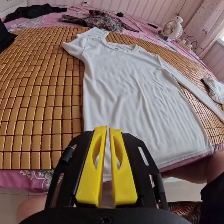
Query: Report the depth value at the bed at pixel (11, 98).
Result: Approx. 10.1 in.
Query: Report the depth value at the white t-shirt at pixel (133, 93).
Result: Approx. 15.1 in.
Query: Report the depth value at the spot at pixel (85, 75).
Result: Approx. 14.4 in.
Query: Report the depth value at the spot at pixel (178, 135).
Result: Approx. 13.1 in.
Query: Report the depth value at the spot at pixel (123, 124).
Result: Approx. 11.9 in.
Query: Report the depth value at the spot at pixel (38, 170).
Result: Approx. 7.6 in.
